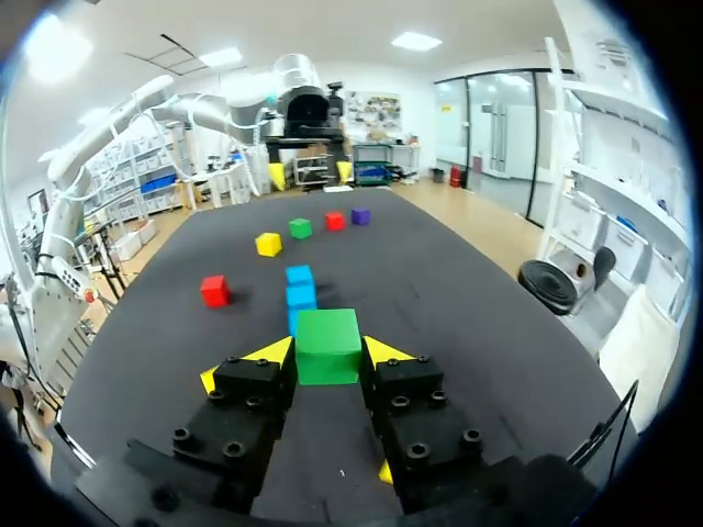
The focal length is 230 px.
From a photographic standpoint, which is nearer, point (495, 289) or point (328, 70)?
point (495, 289)

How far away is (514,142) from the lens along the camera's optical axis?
2545 millimetres

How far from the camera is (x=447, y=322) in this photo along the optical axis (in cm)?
24.2

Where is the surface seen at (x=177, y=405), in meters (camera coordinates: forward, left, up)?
(0.147, 0.151, -0.144)

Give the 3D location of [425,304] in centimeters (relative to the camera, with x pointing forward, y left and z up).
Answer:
(27.1, -11.2, -6.2)

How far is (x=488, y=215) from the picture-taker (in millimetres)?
2684

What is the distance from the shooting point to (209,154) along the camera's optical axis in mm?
3646

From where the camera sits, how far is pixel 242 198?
302.8 cm

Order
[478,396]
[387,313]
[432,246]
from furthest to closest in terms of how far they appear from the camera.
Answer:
[432,246]
[387,313]
[478,396]

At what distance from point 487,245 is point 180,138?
5098 millimetres

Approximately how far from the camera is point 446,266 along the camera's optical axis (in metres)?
0.344

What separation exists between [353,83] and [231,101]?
4599 mm

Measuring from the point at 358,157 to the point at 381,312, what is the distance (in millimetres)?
4237

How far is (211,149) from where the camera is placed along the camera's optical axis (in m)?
3.621

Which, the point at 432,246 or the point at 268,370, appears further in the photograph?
the point at 432,246

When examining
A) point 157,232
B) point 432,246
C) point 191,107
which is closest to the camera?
point 432,246

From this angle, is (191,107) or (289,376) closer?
(289,376)

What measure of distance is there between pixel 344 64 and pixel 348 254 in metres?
4.880

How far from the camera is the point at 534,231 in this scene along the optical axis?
7.366 ft

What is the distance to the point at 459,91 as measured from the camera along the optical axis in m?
3.290

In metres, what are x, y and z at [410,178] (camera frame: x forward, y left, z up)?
(4.317, -1.492, 1.537)

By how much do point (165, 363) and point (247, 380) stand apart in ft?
0.734

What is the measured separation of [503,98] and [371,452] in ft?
14.663
